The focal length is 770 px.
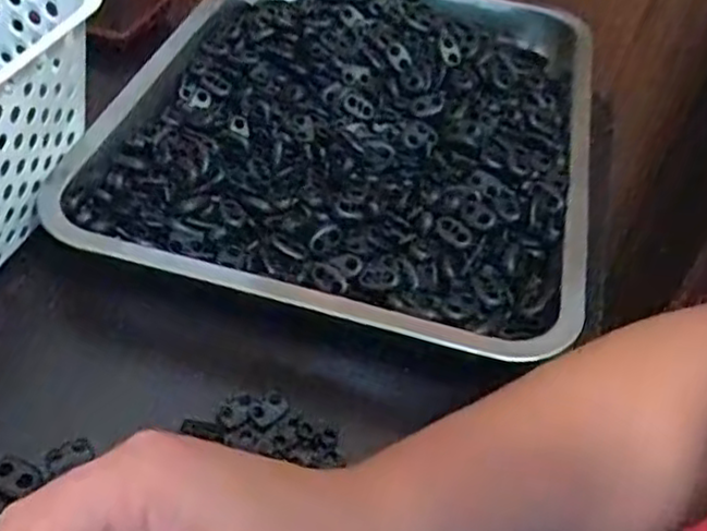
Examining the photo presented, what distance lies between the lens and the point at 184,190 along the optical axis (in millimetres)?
403

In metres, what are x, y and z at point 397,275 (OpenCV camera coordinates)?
(0.022, 0.005, 0.387)

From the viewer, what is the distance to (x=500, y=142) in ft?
1.509

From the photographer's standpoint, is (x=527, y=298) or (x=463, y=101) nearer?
(x=527, y=298)

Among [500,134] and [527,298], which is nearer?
[527,298]

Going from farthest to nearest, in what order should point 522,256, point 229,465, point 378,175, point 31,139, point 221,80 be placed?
point 221,80, point 378,175, point 522,256, point 31,139, point 229,465

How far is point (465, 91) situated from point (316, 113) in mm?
98

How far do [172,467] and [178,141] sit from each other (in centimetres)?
25.8

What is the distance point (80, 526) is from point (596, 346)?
23.0 cm

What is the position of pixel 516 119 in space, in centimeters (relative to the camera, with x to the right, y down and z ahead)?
(10.1, -9.1, 48.2)

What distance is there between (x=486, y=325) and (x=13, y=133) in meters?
0.233

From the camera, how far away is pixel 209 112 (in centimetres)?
47.5

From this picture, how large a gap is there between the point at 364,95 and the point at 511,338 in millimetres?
200

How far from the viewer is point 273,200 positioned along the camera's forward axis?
0.422 metres

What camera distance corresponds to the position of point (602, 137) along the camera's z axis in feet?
2.306

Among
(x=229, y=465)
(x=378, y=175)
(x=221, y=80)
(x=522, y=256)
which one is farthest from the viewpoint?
(x=221, y=80)

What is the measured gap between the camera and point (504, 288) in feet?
1.251

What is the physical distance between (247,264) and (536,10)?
40.1cm

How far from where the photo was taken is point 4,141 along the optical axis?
0.332 metres

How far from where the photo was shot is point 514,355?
0.338m

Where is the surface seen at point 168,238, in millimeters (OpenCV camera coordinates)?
(-94, -14, 383)

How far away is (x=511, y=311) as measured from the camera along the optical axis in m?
0.372

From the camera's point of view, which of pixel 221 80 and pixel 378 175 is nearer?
pixel 378 175
